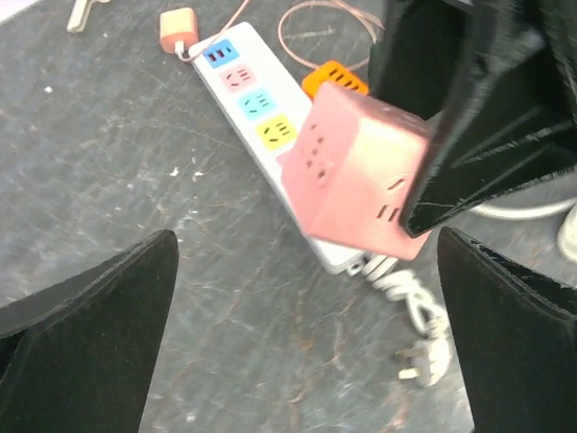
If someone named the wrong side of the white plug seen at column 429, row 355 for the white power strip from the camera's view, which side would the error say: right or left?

Right

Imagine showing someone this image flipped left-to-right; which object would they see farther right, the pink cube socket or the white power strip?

The white power strip

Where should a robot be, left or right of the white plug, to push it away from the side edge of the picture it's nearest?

Right

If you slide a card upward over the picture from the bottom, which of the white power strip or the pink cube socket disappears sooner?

The pink cube socket

